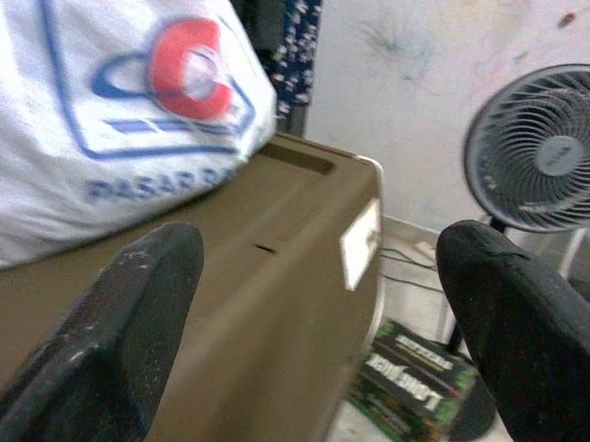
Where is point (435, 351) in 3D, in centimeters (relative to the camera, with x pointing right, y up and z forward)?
(32.6, -30.4, 87.6)

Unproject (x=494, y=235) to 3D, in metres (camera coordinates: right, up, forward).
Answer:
(0.046, -0.003, 0.086)

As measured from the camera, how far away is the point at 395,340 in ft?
2.964

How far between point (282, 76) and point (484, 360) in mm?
943

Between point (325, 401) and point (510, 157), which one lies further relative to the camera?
point (510, 157)

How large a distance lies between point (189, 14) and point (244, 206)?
5.76 inches

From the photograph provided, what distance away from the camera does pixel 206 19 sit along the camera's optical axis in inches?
8.90

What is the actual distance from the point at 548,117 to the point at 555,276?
2.075 ft

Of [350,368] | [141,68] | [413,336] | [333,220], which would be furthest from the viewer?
[413,336]

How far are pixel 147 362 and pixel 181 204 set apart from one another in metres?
0.245

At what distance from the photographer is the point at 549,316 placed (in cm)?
6.1

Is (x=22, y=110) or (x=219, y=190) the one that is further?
(x=219, y=190)

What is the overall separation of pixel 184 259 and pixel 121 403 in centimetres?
3.4

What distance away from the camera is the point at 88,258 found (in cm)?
23.4

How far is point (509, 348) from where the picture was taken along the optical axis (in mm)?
70

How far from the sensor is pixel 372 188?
371mm

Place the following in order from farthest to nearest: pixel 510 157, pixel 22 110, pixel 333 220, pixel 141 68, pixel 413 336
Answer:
pixel 413 336
pixel 510 157
pixel 333 220
pixel 141 68
pixel 22 110

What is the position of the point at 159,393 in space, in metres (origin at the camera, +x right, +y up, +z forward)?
(-0.028, -0.035, 0.076)

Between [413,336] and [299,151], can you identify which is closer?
[299,151]

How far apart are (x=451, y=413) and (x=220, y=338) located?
0.761 meters

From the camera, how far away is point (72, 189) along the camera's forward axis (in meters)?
0.206

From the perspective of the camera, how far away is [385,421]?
33.21 inches

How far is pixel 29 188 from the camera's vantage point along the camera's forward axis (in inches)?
7.61
